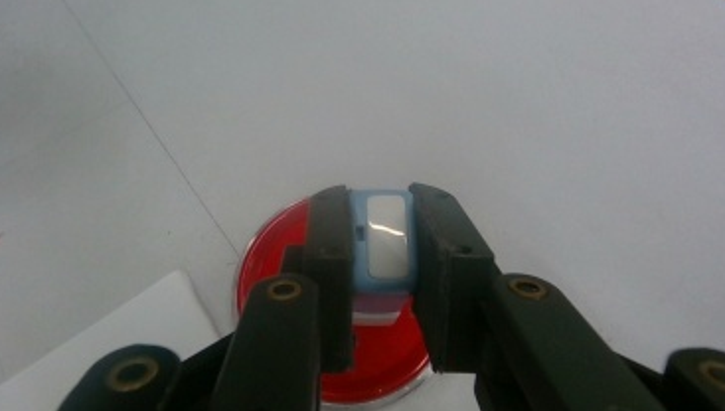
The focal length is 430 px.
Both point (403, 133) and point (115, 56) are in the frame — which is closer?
point (403, 133)

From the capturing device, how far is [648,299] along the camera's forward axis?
0.16 m

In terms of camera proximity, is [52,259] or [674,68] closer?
[52,259]

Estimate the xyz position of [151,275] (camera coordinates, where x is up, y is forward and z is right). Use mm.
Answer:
(-28, 167, -84)

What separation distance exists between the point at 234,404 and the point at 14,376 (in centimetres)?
15.3

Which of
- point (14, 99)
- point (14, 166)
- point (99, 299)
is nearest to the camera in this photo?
point (99, 299)

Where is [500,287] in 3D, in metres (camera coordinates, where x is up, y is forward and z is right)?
(-0.014, 0.073, 0.023)

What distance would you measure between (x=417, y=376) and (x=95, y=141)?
0.18 meters

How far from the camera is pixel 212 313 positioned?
160 mm

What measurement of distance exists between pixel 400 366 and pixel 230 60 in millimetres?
178

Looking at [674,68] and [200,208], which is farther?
[674,68]

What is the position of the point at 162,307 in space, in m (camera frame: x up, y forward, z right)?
(-0.039, 0.160, -0.076)

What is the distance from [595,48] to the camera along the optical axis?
0.23 metres

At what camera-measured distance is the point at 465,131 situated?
0.20m

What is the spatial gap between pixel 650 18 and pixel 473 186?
0.16 m

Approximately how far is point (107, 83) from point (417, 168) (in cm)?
16.8

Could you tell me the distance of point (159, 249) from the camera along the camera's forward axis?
0.567ft

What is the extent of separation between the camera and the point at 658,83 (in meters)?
0.22

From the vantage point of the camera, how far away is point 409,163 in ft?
0.64

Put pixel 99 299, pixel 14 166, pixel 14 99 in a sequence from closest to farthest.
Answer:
pixel 99 299, pixel 14 166, pixel 14 99

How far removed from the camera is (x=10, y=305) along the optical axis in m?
0.16

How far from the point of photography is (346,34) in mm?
237

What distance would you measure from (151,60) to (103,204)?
9.1 cm
